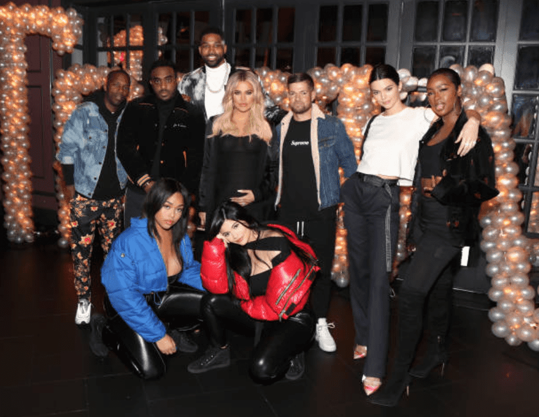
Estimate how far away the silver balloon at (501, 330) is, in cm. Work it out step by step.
Endpoints: (491, 329), (510, 329)
True size ≈ 13.6 cm
Apparent size = 510 − 491 = 19 px
Focal length ≈ 500 px
Depth = focal length × true size / apparent size = 500 × 13.6 / 19 = 357.9 cm
